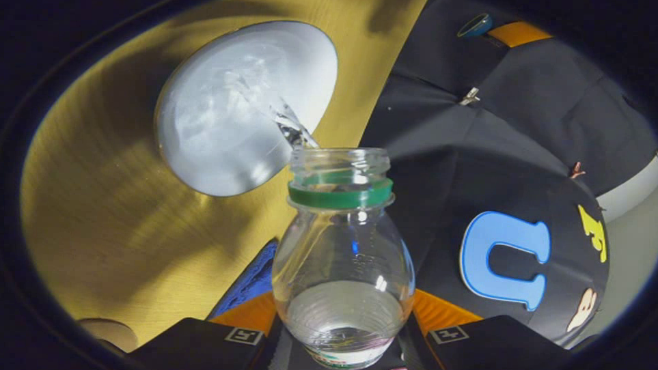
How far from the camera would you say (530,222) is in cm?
39.1

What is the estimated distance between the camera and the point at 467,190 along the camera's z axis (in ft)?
1.638

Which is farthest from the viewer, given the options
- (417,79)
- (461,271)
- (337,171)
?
(417,79)

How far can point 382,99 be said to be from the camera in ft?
1.773

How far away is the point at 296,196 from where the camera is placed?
0.081 meters

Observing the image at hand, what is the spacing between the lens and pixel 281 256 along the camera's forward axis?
0.284 ft

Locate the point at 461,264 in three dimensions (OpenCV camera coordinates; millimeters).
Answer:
(280, 186, 368)

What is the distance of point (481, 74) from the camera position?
1.362ft

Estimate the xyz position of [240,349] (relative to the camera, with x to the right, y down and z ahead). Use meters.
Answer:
(-0.035, 0.067, 0.053)

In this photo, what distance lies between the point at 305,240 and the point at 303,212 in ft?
0.041

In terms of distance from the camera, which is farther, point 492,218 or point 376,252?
point 492,218

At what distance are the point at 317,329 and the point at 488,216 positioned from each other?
1.748ft

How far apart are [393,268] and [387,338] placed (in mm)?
43

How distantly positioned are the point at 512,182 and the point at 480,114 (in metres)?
0.256

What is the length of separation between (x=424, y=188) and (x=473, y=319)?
0.503 meters

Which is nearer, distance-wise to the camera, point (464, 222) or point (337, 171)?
point (337, 171)

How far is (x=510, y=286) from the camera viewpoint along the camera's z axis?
30.5cm

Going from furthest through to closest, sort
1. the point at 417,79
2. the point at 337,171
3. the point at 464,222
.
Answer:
the point at 417,79 > the point at 464,222 > the point at 337,171

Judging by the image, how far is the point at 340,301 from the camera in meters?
0.073

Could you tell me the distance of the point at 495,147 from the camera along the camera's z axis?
41.6 cm

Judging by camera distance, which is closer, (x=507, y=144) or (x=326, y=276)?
(x=326, y=276)

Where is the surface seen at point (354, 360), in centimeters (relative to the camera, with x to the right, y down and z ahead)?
(1.2, 10.4, 7.8)

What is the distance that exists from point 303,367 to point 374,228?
0.413m
